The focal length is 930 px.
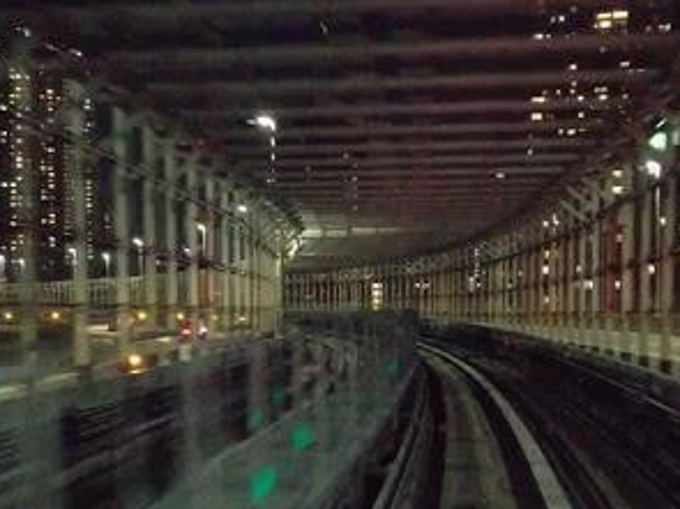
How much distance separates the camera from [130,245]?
536 inches

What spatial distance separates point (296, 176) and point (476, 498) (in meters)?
11.1

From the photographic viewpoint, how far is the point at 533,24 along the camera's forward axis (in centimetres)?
988

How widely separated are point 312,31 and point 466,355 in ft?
78.3

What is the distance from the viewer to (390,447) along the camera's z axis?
11.0m

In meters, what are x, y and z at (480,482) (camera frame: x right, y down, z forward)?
(1.64, 2.67, 10.77)

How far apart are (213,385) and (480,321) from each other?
980 inches

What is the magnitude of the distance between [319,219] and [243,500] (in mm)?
24184

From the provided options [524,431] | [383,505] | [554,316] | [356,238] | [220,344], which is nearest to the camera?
[383,505]

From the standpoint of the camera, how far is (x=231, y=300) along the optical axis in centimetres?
2137

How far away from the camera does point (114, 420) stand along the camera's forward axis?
418 inches

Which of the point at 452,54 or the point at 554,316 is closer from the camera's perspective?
the point at 452,54

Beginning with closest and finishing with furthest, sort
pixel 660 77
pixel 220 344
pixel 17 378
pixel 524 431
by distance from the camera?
pixel 17 378, pixel 660 77, pixel 524 431, pixel 220 344

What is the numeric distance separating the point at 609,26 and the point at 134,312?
24.5 feet

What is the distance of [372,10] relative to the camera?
29.5 ft

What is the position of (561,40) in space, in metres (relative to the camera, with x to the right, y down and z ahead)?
(2.38, -2.30, 10.30)

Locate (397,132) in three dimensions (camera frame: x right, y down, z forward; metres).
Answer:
(0.91, -1.93, 14.99)

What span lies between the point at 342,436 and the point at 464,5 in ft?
14.0

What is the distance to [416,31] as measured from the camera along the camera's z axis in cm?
998

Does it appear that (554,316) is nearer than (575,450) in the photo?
No

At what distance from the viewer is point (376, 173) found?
1953 centimetres

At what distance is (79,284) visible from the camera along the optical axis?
11.6 meters
